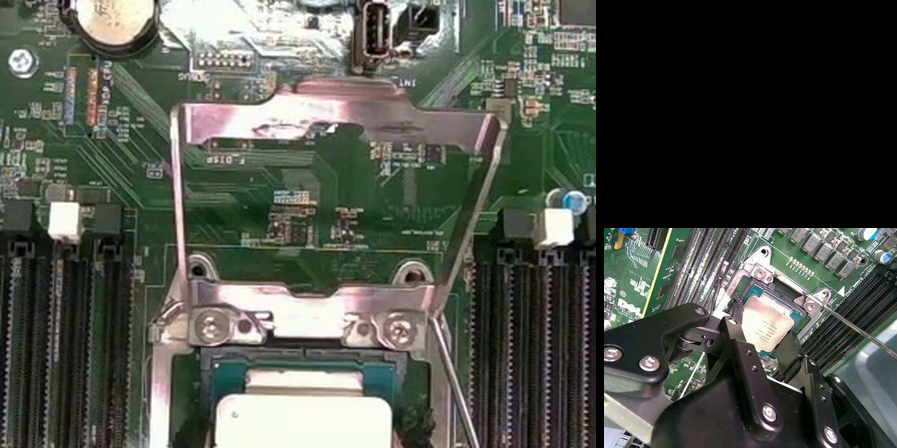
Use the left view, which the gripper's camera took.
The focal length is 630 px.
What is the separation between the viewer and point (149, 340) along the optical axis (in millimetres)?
158

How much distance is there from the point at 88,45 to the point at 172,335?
0.253ft

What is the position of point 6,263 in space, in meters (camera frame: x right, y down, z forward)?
(-0.072, 0.010, 0.152)

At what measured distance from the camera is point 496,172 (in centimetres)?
16.9

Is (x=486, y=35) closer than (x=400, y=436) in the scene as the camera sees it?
No

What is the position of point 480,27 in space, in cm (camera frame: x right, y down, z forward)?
(4.9, -5.2, 16.8)

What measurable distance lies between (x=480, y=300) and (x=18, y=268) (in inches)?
4.60

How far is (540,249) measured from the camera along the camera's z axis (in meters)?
0.158

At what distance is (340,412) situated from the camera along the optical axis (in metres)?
0.150

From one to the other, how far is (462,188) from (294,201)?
4.5 centimetres

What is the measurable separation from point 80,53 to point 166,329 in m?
0.074

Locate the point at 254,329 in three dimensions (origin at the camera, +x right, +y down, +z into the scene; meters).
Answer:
(-0.011, 0.026, 0.158)

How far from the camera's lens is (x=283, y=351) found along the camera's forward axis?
0.159 meters

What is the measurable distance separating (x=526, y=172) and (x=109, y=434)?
0.415 feet

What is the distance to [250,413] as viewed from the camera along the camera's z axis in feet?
0.494

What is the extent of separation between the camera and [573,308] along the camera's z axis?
0.542ft

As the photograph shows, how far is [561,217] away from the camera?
0.151m

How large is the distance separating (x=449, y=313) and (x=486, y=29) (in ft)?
0.248

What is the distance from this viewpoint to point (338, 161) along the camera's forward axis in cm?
16.5
